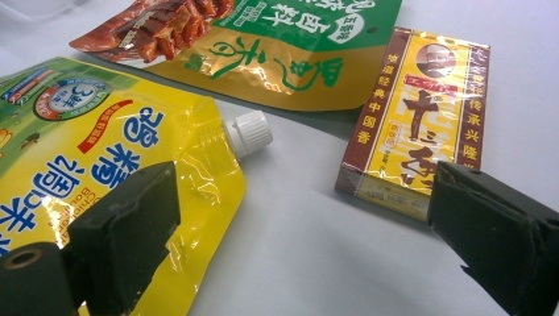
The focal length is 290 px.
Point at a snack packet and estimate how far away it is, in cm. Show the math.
Location: (288, 54)
Endpoints: (95, 55), (381, 55)
Apparent size = 381 − 95 = 286 px
Physical size ≈ 20.5 cm
Depth = focal length × physical size / apparent size = 290 × 20.5 / 286 = 20.8 cm
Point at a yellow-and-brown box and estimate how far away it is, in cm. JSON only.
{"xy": [422, 117], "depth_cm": 14.6}
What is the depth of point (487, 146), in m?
0.163
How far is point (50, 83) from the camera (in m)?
0.175
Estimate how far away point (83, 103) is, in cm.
16.1
